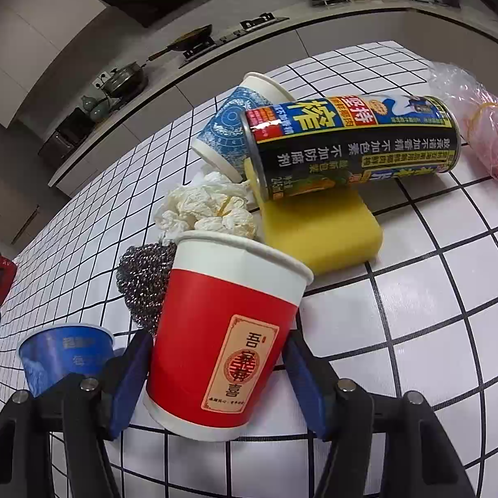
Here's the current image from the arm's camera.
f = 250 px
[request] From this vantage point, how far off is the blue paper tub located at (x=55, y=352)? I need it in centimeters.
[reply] The range from the camera to the blue paper tub located at (x=55, y=352) is 13.1 centimeters.
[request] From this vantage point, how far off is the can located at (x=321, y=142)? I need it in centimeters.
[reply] The range from the camera to the can located at (x=321, y=142) is 9.7 centimeters.
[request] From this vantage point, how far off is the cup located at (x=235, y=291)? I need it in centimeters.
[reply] The range from the camera to the cup located at (x=235, y=291) is 8.8 centimeters.
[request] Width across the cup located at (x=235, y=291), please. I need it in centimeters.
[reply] Width-wise, the cup located at (x=235, y=291) comes in at 5.2 centimeters.
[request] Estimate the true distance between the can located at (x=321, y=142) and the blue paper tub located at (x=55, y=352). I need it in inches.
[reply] The can located at (x=321, y=142) and the blue paper tub located at (x=55, y=352) are 7.4 inches apart.
